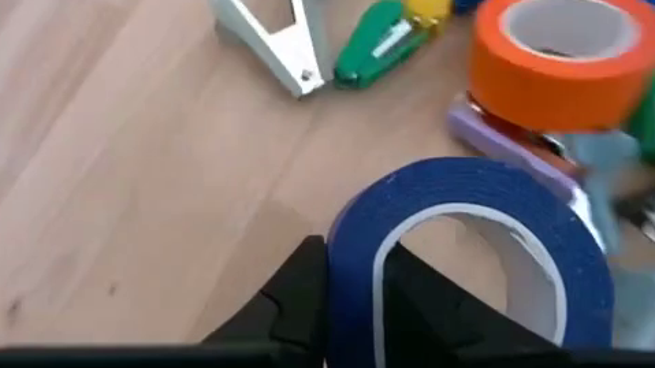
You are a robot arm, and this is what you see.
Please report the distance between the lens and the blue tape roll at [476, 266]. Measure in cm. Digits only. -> 17.5
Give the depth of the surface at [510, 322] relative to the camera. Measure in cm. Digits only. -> 6.6
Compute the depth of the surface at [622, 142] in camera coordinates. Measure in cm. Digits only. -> 15.3
